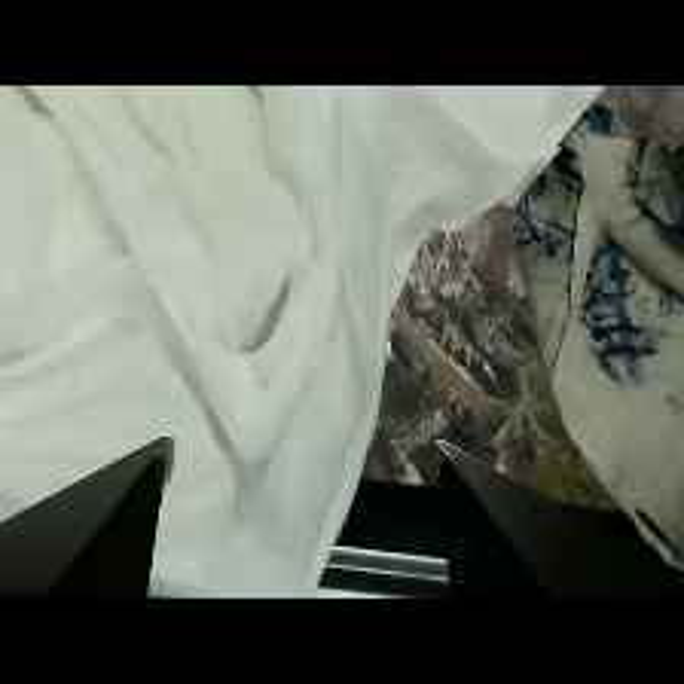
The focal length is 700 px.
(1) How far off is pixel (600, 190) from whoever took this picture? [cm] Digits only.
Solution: 41.6
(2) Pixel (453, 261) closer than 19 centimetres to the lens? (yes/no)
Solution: no
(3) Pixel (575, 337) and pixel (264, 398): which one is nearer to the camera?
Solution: pixel (264, 398)
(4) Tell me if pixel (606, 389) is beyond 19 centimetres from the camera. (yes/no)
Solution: yes
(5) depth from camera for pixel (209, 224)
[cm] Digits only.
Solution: 36.7
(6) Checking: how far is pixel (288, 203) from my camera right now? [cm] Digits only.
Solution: 37.0
